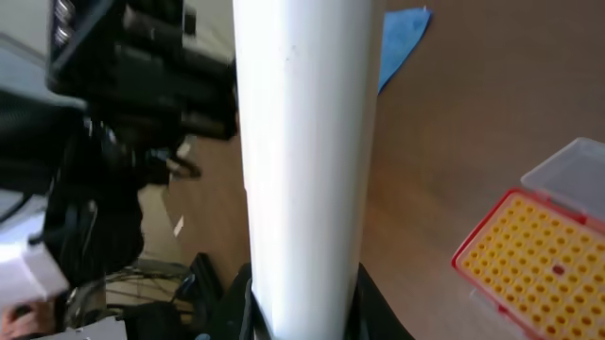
> What distance separates point x=579, y=199 from the camera?
Options: 265 millimeters | 486 millimeters
265 millimeters
> Give an estimate of the distance between point x=68, y=285 and point x=474, y=141.
Options: 669 millimeters | 406 millimeters
406 millimeters
> Point x=474, y=141 — depth?
Options: 84 millimeters | 171 millimeters | 347 millimeters | 42 millimeters
347 millimeters
> Find the distance between point x=282, y=231 and point x=158, y=121.
Options: 90 millimeters | 164 millimeters | 298 millimeters | 542 millimeters
164 millimeters
> need distance point x=579, y=199 to point x=562, y=282
Options: 172 millimeters | 98 millimeters
98 millimeters
> Depth comparison between point x=282, y=231 and point x=88, y=212: which is farther?
Options: point x=282, y=231 | point x=88, y=212
point x=88, y=212
